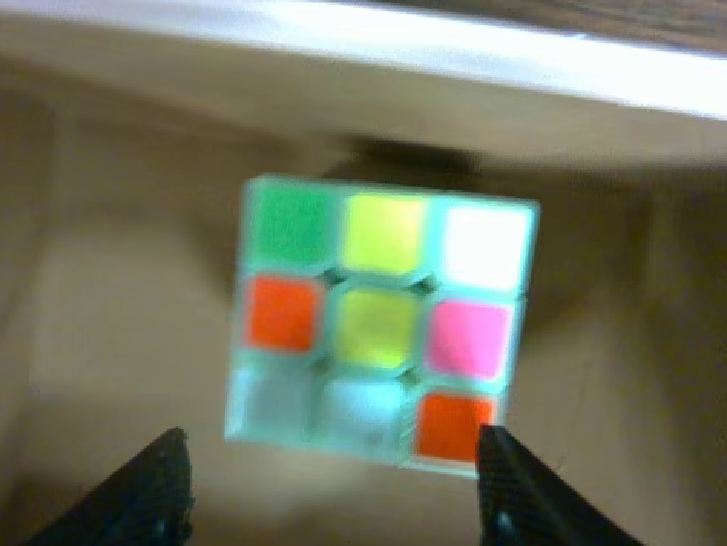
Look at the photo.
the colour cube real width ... 5.7 centimeters
